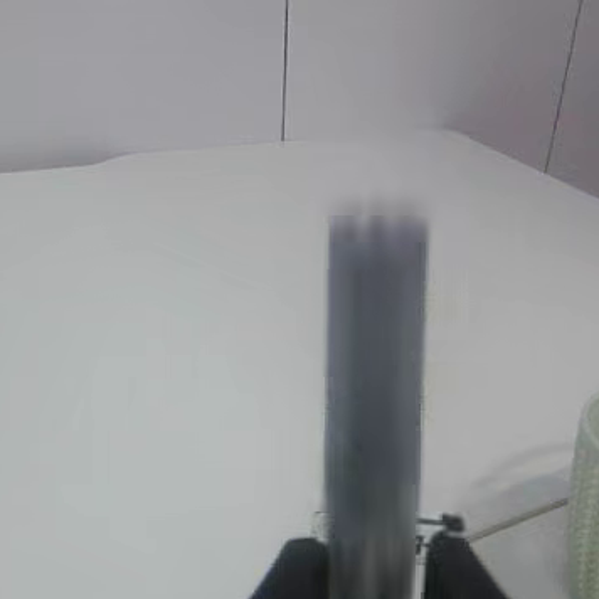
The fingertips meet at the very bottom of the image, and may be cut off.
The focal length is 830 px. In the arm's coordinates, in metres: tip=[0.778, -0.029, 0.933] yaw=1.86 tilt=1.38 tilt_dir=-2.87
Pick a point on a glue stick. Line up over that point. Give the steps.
Glue stick: at (374, 507)
Where the gripper would land: (378, 594)
Offset right in the picture ≈ -0.003 m
Offset up in the picture ≈ 0.000 m
Picture right, in the arm's axes = (cos(yaw), sin(yaw)) = (cos(1.86), sin(1.86)) = (-0.285, 0.958)
Picture up, in the arm's axes = (-sin(yaw), cos(yaw)) = (-0.958, -0.285)
Move = offset right · picture right + offset up · picture up = -0.003 · (-0.285, 0.958) + 0.000 · (-0.958, -0.285) = (0.001, -0.003) m
Goal = tip + move = (0.778, -0.029) + (0.001, -0.003) = (0.779, -0.032) m
Distance to move = √(0.001² + (-0.003)²) = 0.003 m
Lined up before the move (within 0.02 m)? 0.003 < 0.02, so yes
